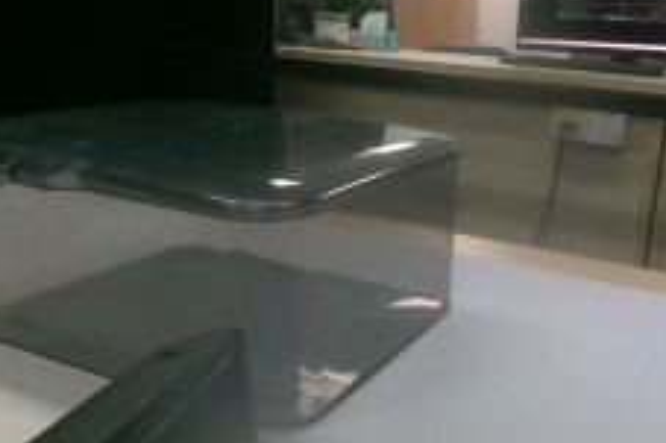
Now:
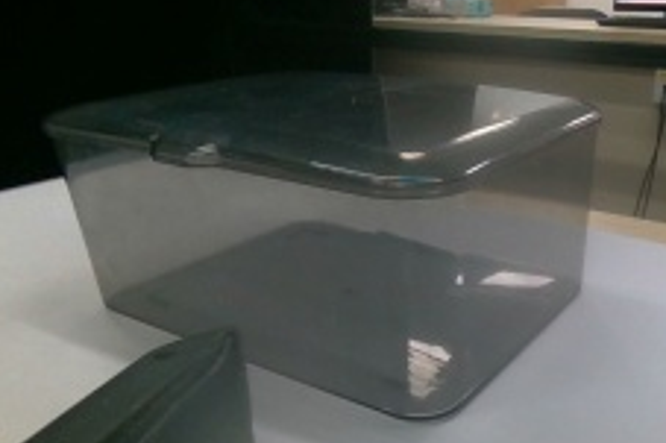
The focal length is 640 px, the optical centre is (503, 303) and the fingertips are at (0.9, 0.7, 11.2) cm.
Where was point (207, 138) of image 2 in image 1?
[68, 162]
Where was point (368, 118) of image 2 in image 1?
[234, 147]
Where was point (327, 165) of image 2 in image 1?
[184, 189]
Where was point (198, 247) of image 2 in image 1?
[61, 268]
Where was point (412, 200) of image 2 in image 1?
[266, 223]
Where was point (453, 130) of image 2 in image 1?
[313, 158]
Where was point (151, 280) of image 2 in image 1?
[14, 302]
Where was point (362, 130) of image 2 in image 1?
[225, 157]
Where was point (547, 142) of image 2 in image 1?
[405, 170]
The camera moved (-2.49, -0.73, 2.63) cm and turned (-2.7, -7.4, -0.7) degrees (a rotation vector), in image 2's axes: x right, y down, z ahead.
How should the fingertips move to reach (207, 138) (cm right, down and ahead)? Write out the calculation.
Match in image 1: (68, 162)
Lens distortion: small
Corrected for the turn = (68, 162) rotated by (2.7, 7.4, 0.7) degrees = (177, 137)
Shift in x = 177 - 207 = -30 px
Pixels from centre = 177 - 503 = -326 px
Depth = (focal length * move right - pixels from centre * move ahead) / shift = (640 * (-2.49) - (-326) * 2.63) / (-30) = (-1593.6 - (-857.38)) / (-30) = -736.22 / (-30) = 24.5 cm
Right of the camera ≈ -11.4 cm
Down from the camera ≈ -6.4 cm
Offset = (right, down, depth) - fingertips = (-11.4, -6.4, 24.5) - (0.9, 0.7, 11.2) = (-12.3, -7.1, 13.3) cm
Would closing now pinch that exact spot? no
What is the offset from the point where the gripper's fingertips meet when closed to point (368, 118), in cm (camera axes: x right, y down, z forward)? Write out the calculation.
Match in image 1: (234, 147)
Lens distortion: small
Corrected for the turn = (234, 147) rotated by (2.7, 7.4, 0.7) degrees = (326, 120)
Shift in x = 326 - 368 = -42 px
Pixels from centre = 326 - 503 = -177 px
Depth = (focal length * move right - pixels from centre * move ahead) / shift = (640 * (-2.49) - (-177) * 2.63) / (-42) = (-1593.6 - (-465.51)) / (-42) = -1128.09 / (-42) = 26.9 cm
Right of the camera = (x - centre x) * depth / focal length = (368 - 503) * 26.9 / 640 = -5.7 cm
Down from the camera = (y - centre y) * depth / focal length = (118 - 303) * 26.9 / 640 = -7.8 cm
Offset = (right, down, depth) - fingertips = (-5.7, -7.8, 26.9) - (0.9, 0.7, 11.2) = (-6.6, -8.5, 15.7) cm
Would closing now pinch that exact spot? no
